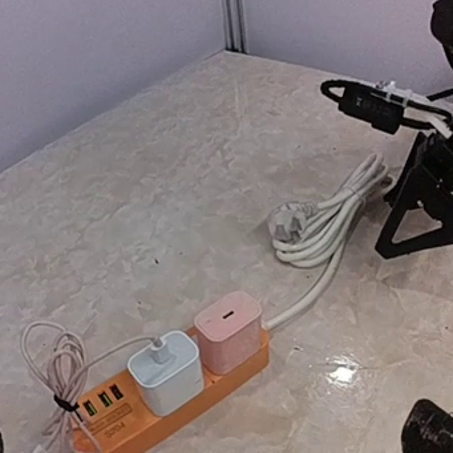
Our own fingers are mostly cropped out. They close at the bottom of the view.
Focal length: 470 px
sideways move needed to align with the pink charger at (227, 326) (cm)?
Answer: 2.0 cm to the right.
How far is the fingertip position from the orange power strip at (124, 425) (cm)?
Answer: 21.2 cm.
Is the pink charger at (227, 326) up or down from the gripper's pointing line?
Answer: Down.
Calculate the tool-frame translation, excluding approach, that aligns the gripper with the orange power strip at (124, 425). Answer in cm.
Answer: 4.7 cm to the left / 16.5 cm down.
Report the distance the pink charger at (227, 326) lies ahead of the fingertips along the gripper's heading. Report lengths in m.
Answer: 0.163 m.
